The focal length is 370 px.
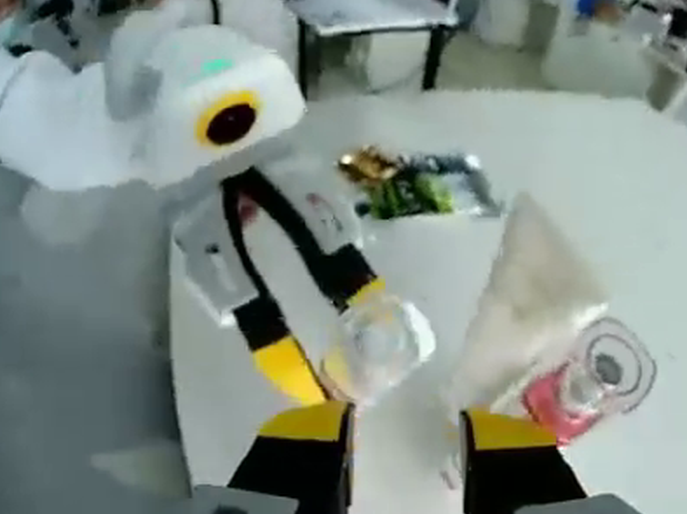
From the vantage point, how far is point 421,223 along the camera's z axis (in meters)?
0.412

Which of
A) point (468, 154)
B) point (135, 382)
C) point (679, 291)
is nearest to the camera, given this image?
point (679, 291)

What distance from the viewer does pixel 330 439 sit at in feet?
0.278

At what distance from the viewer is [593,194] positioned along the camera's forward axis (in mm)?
344

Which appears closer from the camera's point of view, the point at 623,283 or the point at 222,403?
the point at 623,283

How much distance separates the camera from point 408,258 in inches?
14.94

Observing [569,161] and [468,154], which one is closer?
[569,161]

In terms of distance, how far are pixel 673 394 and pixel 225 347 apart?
419 mm

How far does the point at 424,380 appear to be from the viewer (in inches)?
10.88

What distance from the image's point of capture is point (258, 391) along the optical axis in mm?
327

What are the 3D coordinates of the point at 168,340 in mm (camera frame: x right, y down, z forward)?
(-226, 106, 427)

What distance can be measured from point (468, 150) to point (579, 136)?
0.170 metres

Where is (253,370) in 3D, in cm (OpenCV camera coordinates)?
(-9.1, 11.1, 34.7)

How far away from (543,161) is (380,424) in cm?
37.8

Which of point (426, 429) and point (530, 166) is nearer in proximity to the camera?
point (426, 429)

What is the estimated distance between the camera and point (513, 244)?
0.416ft

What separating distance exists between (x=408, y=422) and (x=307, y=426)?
19.1 cm

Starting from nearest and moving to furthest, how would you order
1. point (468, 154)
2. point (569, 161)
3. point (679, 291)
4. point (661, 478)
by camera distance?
1. point (661, 478)
2. point (679, 291)
3. point (569, 161)
4. point (468, 154)

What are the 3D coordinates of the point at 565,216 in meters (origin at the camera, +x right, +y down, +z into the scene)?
(0.233, -0.041, 0.338)

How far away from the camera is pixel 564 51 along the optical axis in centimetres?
72.7

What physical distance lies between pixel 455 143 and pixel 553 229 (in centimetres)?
44.6

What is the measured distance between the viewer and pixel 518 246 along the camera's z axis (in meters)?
0.125

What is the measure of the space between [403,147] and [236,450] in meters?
0.480
